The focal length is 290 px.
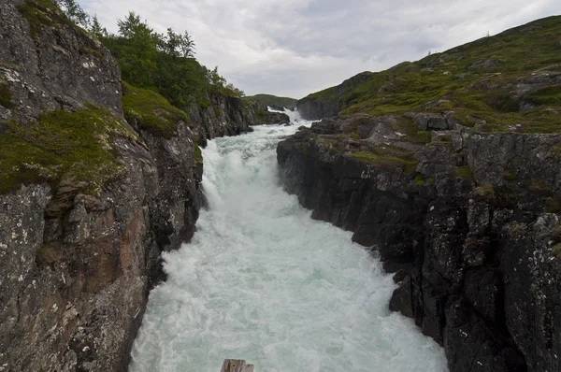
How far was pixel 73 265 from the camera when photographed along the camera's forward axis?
11.5 metres

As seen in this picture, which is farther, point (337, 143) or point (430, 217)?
point (337, 143)

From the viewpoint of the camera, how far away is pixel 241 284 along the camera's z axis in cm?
2003

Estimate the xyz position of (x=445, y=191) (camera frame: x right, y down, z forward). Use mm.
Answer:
(10451, 326, 18328)

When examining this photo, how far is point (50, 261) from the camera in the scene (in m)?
10.4

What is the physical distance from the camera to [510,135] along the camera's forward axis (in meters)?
16.3

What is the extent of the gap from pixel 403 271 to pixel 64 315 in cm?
1829

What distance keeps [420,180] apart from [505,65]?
5598 centimetres

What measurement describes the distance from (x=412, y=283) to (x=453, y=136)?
43.2 ft

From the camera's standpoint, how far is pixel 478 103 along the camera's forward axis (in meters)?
36.2

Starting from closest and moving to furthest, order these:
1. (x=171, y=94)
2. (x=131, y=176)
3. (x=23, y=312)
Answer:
(x=23, y=312) → (x=131, y=176) → (x=171, y=94)

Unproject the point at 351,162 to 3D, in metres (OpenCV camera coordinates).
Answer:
(6.51, -2.20, 26.70)

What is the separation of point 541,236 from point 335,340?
34.6 feet

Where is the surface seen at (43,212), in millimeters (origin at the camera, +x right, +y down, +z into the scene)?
(-8664, 974, 10578)

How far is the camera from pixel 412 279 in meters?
17.4

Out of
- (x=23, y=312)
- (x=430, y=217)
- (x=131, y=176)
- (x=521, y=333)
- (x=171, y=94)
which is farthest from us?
(x=171, y=94)

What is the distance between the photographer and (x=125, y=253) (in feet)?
46.7

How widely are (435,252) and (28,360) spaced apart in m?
18.2

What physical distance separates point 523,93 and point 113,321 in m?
45.7

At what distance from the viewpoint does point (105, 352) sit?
480 inches

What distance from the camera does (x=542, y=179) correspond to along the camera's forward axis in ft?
46.4

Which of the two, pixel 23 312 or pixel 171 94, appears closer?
pixel 23 312

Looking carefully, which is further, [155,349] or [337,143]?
[337,143]
